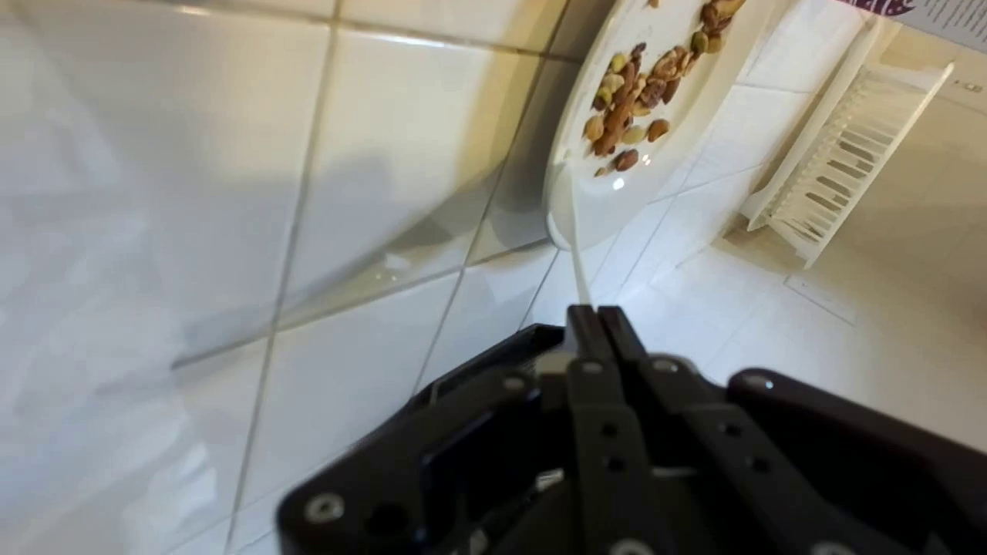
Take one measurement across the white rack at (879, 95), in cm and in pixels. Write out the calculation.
True span ≈ 13.5 cm
Opposite edges: (810, 118), (880, 168)
Span in pixels = sqrt((880 - 810)^2 + (168 - 118)^2) = 86 px
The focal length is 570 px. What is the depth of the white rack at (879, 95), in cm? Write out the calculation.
Distance = focal length * true span / span in pixels = 570 * 13.5 / 86 = 89.5 cm
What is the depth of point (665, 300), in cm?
72.4
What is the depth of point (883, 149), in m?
0.903
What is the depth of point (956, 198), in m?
1.178
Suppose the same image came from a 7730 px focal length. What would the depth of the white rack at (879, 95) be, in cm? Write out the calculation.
Distance = focal length * true span / span in pixels = 7730 * 13.5 / 86 = 1213.4 cm
